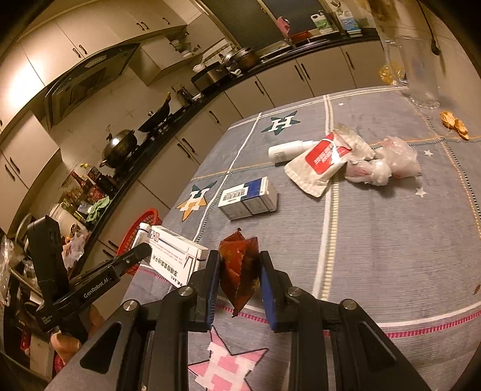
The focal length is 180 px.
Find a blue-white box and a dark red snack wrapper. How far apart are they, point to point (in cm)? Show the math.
Blue-white box: at (252, 197), depth ≈ 23.4 cm
Dark red snack wrapper: at (239, 253), depth ≈ 10.9 cm
Gap across the image ≈ 4.4 cm
Depth gap = 23.4 - 10.9 = 12.5 cm
Total distance = √(gap across the image² + depth gap²) = √(4.4² + 12.5²) = 13.3 cm
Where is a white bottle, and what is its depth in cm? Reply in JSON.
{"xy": [283, 152], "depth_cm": 28.3}
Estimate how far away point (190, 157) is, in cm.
118.0
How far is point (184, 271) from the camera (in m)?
0.176
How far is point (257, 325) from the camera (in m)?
0.157
